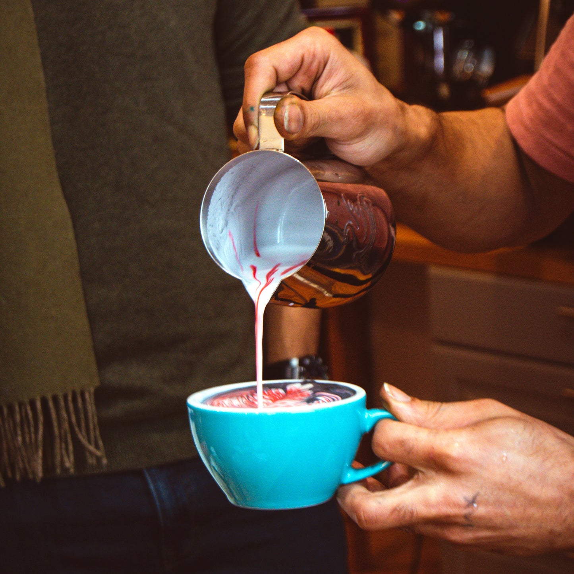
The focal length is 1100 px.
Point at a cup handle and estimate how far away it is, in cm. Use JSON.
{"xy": [377, 466], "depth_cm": 62.7}
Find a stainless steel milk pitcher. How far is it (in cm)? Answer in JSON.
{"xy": [298, 220], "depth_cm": 61.3}
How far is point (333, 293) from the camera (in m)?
0.622
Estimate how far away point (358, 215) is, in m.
0.608
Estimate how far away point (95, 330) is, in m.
0.793
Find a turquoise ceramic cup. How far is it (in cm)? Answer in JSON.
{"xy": [282, 447], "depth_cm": 59.5}
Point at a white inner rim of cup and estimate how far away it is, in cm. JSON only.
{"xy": [300, 408], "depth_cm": 59.2}
